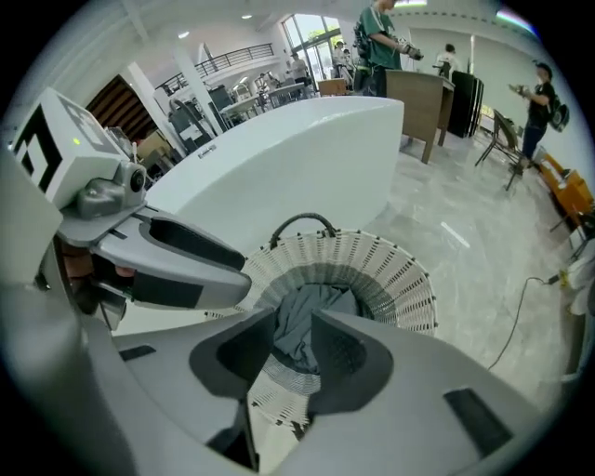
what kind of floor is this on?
shiny, pale marble-look floor
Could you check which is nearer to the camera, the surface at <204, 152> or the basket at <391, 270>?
basket at <391, 270>
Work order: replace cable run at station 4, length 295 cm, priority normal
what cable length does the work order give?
The work order gives a cable length of 295 cm.
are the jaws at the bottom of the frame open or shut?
open
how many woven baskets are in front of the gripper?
There is one woven basket.
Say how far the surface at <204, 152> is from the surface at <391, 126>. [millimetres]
878
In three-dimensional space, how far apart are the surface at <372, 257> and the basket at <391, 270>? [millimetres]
52
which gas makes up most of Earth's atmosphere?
nitrogen
